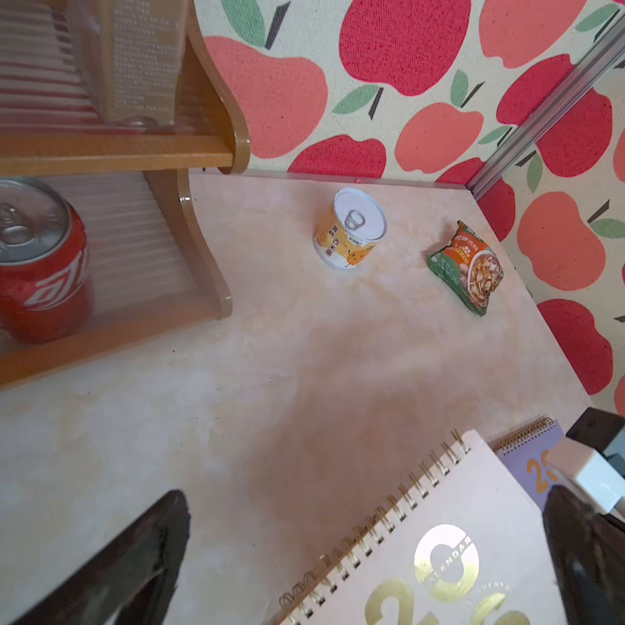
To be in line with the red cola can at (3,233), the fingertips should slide 18.2 centimeters to the left.
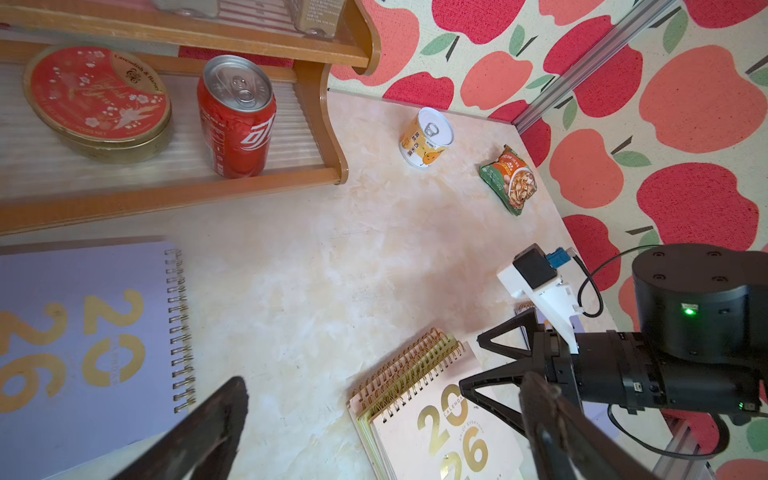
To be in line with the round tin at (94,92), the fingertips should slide 25.8 centimeters to the left.
